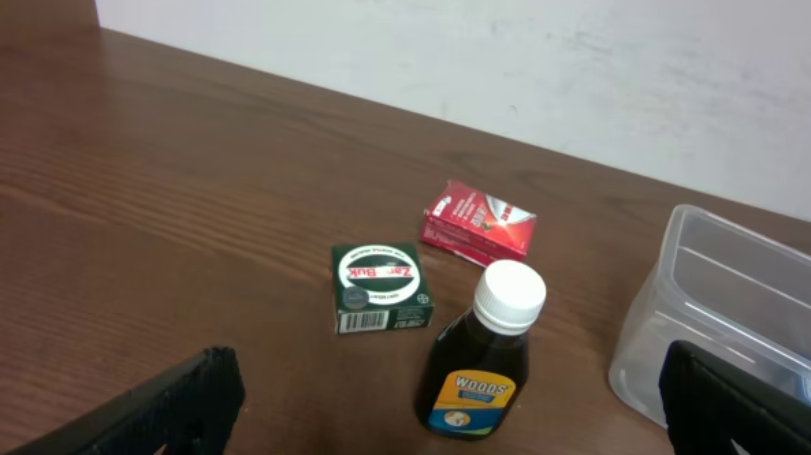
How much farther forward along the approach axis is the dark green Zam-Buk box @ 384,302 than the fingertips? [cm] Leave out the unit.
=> 16.0
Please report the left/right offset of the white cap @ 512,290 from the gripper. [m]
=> right: 0.032
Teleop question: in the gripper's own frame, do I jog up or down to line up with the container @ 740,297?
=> down
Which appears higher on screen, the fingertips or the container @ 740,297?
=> the container @ 740,297
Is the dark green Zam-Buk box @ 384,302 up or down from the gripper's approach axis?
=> down
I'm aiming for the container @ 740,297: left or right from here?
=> right
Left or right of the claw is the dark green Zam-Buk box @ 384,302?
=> left
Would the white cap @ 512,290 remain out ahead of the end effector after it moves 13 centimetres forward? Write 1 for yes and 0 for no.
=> 0
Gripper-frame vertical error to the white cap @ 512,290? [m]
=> down: 0.045
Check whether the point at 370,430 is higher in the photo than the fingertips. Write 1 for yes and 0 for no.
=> 0
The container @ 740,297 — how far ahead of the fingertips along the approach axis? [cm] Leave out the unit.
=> 18.2
